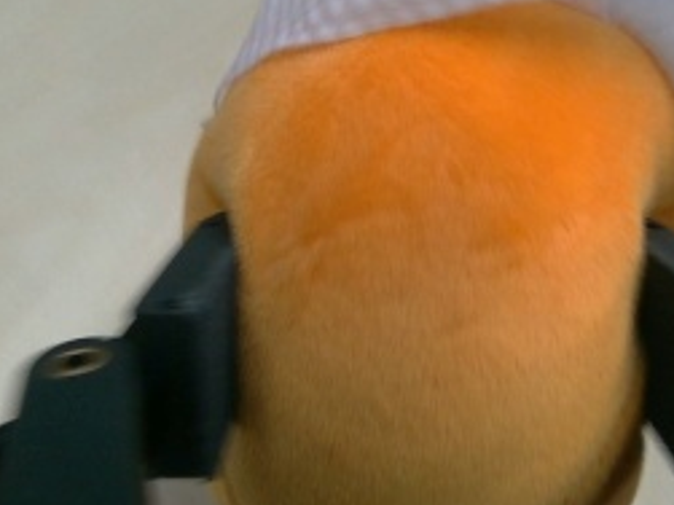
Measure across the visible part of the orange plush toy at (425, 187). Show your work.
Real span ≈ 6.5 cm
Endpoints: (221, 105), (637, 273)
Span in the image = √((637 − 221)² + (273 − 105)²) = 449 px
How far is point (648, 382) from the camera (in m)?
0.08
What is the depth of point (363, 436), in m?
0.07
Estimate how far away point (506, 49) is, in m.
0.08
